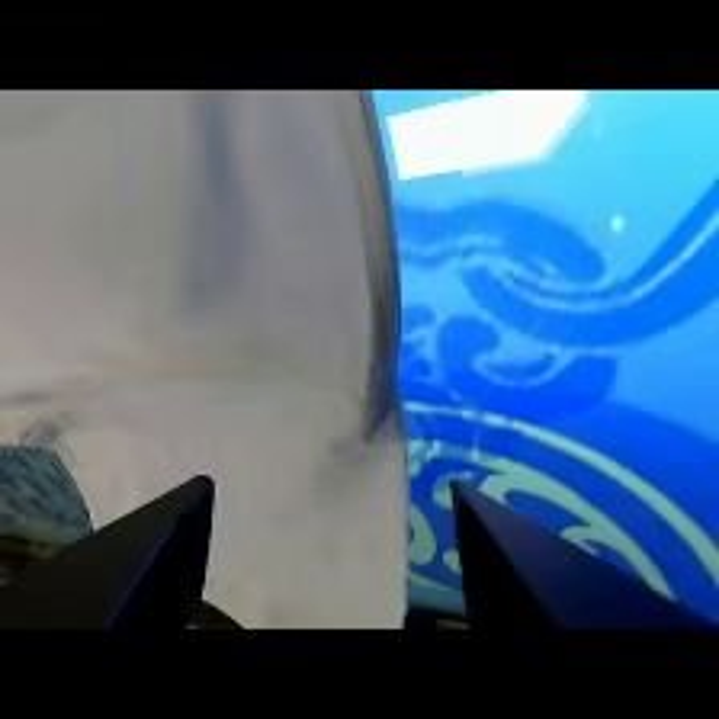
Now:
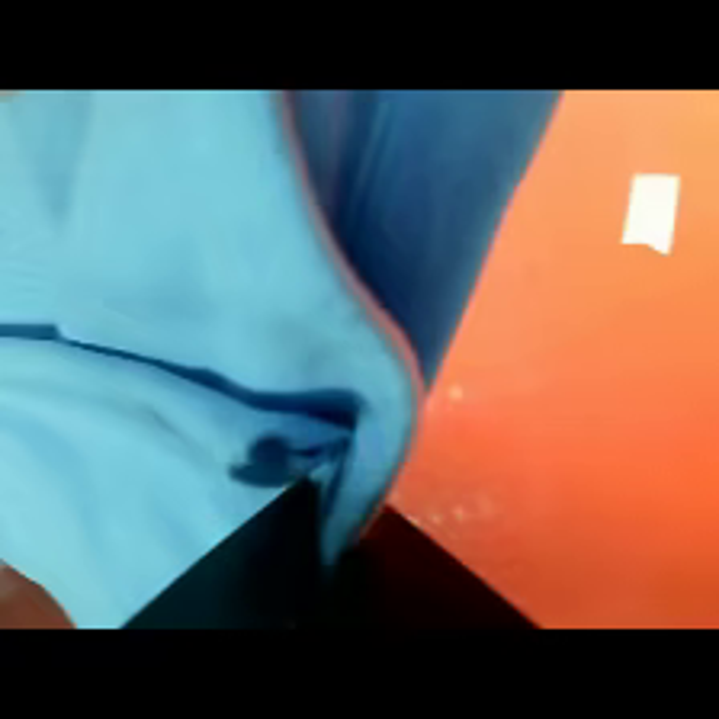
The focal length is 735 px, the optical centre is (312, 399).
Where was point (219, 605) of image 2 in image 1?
on the gripper
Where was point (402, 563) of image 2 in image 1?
on the gripper
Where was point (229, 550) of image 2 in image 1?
on the gripper
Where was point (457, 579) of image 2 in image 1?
on the gripper
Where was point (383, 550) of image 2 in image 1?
on the gripper
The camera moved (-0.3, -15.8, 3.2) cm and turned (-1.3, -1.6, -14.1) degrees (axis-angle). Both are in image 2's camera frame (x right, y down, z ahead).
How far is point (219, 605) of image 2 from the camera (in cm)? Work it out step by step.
Match in image 1: it moves with the camera, so can't triangulate
Estimated depth ≈ 10.5 cm
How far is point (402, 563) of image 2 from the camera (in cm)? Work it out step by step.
Match in image 1: it moves with the camera, so can't triangulate
Estimated depth ≈ 11.9 cm
